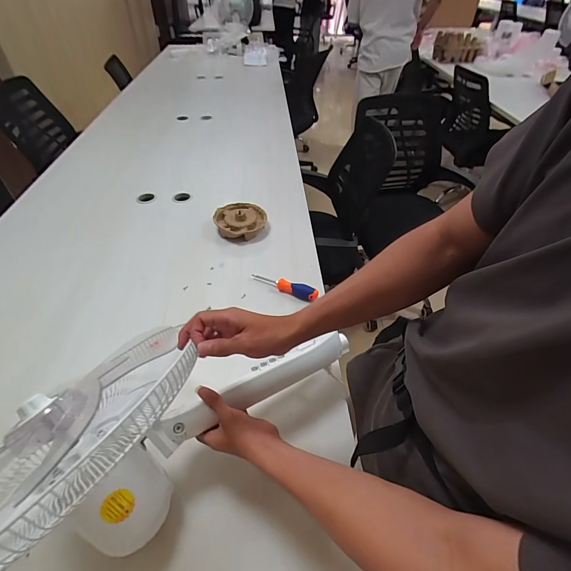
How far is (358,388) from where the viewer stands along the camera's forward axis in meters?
0.56

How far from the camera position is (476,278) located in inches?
13.10

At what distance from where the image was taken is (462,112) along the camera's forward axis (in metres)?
2.06

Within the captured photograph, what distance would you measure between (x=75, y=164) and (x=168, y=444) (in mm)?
1203

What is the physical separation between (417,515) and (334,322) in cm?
21.9

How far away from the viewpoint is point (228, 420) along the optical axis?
1.531 feet

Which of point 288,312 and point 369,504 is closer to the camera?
point 369,504

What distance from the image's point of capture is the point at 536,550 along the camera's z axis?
0.22m

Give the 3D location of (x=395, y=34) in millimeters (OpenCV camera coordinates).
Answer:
(656, -1503, 2000)

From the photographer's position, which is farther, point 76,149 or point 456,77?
point 456,77

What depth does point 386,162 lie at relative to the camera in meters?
1.45

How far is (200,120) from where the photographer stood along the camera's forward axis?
65.00 inches

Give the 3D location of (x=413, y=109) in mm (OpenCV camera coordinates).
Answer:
(584, -806, 1525)

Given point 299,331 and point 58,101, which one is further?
point 58,101

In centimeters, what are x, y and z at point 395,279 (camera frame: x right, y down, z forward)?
(14.0, -0.8, 42.2)

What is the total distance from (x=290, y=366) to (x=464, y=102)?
2.13 meters

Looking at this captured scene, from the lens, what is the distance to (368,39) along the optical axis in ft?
6.40

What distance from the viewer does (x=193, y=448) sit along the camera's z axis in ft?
1.84

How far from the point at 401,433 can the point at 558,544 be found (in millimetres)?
176

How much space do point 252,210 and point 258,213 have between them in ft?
0.07

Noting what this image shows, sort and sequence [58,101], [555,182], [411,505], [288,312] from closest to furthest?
[555,182]
[411,505]
[288,312]
[58,101]

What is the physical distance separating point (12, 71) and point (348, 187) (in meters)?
2.01

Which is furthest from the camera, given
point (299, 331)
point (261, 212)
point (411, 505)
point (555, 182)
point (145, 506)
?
point (261, 212)
